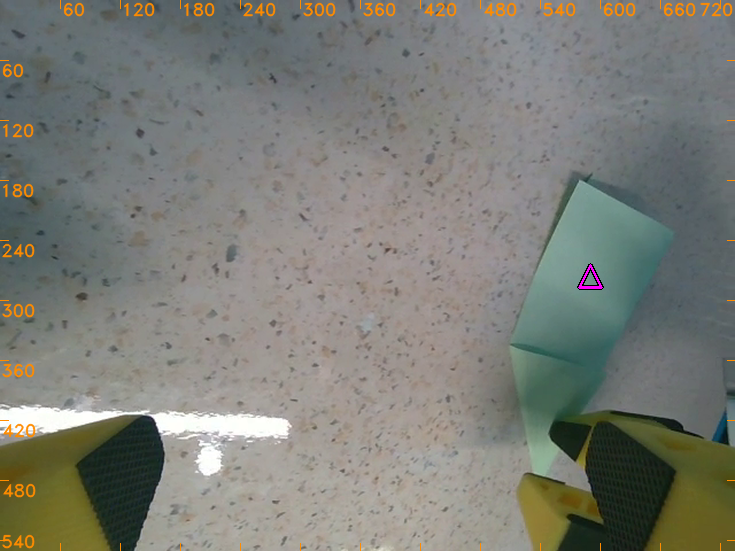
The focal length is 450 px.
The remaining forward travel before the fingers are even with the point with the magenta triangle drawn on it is 18.0 cm.
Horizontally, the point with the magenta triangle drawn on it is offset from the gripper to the right.
